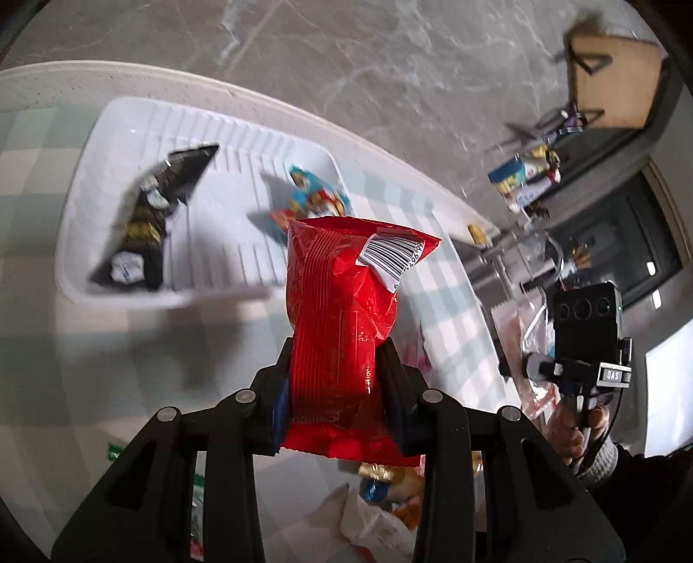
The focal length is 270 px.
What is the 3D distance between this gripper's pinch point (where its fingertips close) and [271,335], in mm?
100

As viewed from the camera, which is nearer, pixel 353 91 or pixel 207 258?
pixel 207 258

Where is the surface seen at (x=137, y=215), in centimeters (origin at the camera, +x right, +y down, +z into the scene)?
(-12.8, -4.2, 13.0)

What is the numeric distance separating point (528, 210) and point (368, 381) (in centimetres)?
168.0

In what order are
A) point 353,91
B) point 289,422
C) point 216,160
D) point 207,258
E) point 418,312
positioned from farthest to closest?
1. point 418,312
2. point 353,91
3. point 216,160
4. point 207,258
5. point 289,422

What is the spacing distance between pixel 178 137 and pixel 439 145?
0.446 meters

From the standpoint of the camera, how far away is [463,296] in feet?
1.855

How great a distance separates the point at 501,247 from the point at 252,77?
3.909 feet

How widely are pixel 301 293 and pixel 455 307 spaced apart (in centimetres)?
47.5

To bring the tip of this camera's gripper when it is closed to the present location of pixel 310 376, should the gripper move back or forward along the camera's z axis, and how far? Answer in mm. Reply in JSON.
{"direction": "back", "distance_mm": 45}

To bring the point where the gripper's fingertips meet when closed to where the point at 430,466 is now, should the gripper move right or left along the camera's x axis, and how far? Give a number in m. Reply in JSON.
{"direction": "right", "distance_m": 0.023}

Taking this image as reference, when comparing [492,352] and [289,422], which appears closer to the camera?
[289,422]

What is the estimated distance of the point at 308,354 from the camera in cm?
9.0

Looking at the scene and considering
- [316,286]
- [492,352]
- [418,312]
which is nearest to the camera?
[316,286]

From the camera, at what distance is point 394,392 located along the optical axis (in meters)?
0.078

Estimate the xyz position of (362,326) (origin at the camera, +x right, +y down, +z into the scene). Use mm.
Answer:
(8, 16, 94)

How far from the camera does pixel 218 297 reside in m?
0.191

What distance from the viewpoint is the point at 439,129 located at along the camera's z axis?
39.7 cm

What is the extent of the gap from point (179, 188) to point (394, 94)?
303 millimetres

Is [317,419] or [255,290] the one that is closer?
[317,419]

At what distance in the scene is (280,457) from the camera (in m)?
0.167

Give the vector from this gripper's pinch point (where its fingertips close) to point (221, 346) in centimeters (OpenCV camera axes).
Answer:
(-8.7, 1.3, 4.8)

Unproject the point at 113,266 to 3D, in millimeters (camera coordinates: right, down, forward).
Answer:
(-139, -9, 120)

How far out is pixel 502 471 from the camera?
0.045 m

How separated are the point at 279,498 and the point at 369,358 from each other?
0.524 ft

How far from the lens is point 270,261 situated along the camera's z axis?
242mm

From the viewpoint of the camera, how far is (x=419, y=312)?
39.3 cm
